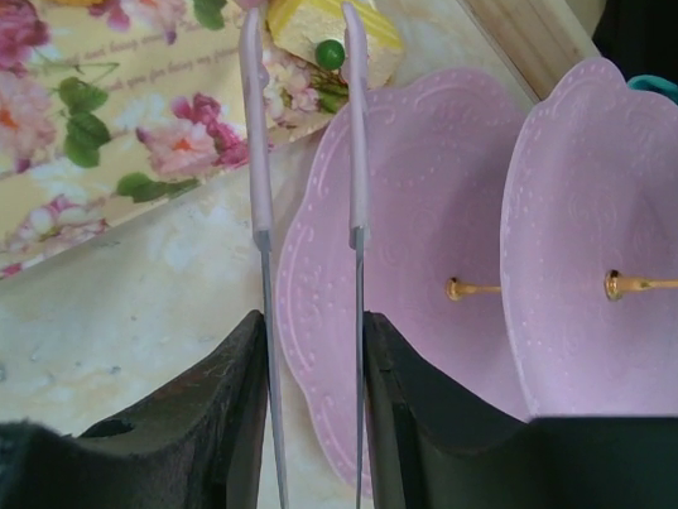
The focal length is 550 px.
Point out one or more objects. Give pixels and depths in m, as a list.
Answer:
- yellow block-shaped toy cake (303, 14): 0.245 m

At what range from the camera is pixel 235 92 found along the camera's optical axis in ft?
0.865

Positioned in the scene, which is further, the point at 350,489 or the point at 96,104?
the point at 350,489

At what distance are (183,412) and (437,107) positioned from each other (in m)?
0.283

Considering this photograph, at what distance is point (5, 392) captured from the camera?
21.0 centimetres

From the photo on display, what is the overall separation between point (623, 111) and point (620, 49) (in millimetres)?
209

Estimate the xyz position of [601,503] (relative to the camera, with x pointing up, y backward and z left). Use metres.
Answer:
(-0.014, -0.032, -0.015)

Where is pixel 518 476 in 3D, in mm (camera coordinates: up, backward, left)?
(-17, -42, -14)

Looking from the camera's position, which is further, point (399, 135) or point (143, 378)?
point (399, 135)

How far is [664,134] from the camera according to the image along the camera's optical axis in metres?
0.280

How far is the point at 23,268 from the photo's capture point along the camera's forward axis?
0.202 meters

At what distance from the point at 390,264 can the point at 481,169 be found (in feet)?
0.323

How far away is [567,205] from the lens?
0.237 metres

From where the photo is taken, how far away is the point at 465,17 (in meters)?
0.361

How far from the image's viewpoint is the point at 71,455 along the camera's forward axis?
1.47 inches

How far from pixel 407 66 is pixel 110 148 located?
18.5 cm

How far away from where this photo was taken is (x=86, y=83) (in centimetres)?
22.6

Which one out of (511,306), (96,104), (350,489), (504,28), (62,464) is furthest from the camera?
(504,28)
